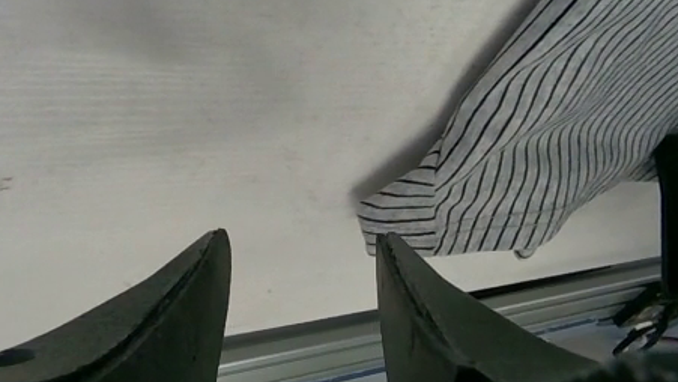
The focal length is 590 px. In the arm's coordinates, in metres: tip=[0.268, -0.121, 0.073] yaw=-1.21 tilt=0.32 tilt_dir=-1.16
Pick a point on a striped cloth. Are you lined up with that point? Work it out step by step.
Striped cloth: pixel (669, 27)
Spot straight below the gripper: (249, 83)
Error right in the picture ≈ 0.166 m
Error up in the picture ≈ -0.013 m (measured in the arm's xy plane; from this camera angle, the point appears above the landing spot)
Picture right, in the arm's axes = (cos(yaw), sin(yaw)) = (cos(-1.21), sin(-1.21)) = (0.353, -0.936)
Picture up, in the arm's axes = (-sin(yaw), cos(yaw)) = (0.936, 0.353)
Move = error right · picture right + error up · picture up = 0.166 · (0.353, -0.936) + (-0.013) · (0.936, 0.353) = (0.046, -0.160) m
Goal = tip + move = (0.268, -0.121) + (0.046, -0.160) = (0.314, -0.281) m
Distance to move = √(0.046² + (-0.160)²) = 0.166 m
Lined up (within 0.02 m)? 0.166 ≥ 0.02, so no
